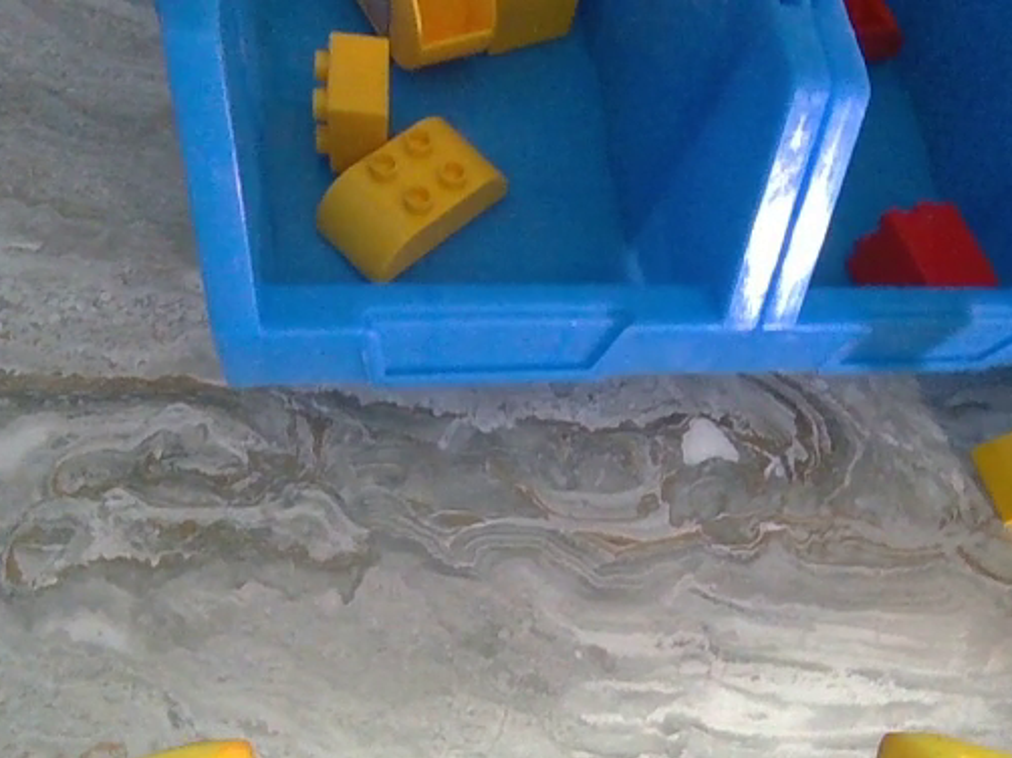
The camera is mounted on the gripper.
From this photo, how wide is the yellow brick at column 428, row 182?
Answer:
3.5cm
Length of the yellow brick at column 428, row 182?
Answer:
5.7cm
distance camera the yellow brick at column 428, row 182
Answer:
26.2cm
